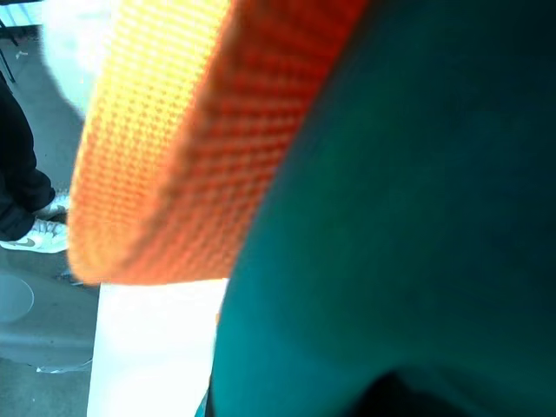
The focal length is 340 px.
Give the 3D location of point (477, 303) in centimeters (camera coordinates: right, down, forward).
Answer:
(2.9, 1.4, 4.9)

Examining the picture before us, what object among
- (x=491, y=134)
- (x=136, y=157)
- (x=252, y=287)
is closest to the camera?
(x=491, y=134)

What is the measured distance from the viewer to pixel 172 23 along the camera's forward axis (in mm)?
112

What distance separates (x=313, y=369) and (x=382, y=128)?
0.05m

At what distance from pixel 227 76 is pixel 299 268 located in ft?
0.13

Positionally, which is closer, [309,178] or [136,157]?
[309,178]

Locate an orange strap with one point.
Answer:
(174, 130)

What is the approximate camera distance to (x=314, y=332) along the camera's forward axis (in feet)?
0.21

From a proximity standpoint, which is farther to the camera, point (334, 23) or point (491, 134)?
point (334, 23)

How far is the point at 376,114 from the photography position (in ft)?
0.22

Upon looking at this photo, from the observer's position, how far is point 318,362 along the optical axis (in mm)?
64

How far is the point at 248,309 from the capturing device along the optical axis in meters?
0.07

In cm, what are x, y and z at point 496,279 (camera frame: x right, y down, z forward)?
(3.2, 1.0, 4.8)

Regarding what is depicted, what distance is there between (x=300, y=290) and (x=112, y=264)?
4.8 centimetres

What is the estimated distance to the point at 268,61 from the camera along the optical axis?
0.07 metres

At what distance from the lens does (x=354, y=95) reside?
0.07 metres

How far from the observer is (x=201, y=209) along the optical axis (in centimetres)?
7.4
